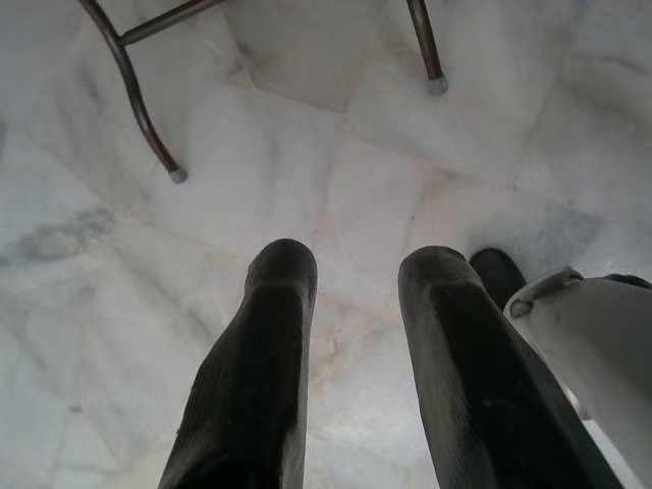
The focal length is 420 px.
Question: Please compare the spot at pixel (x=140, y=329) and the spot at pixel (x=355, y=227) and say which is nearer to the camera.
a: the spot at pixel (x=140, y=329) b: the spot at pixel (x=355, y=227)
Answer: b: the spot at pixel (x=355, y=227)

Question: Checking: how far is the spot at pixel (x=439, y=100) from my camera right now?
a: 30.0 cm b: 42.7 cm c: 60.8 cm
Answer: c: 60.8 cm

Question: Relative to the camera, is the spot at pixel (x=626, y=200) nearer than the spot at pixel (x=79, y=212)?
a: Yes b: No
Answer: a: Yes

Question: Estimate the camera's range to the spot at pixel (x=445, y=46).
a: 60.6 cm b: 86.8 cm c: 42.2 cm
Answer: a: 60.6 cm

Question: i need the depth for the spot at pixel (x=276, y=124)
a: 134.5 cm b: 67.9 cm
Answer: b: 67.9 cm

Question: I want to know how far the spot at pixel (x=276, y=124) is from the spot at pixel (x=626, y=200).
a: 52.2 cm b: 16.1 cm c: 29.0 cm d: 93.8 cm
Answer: a: 52.2 cm

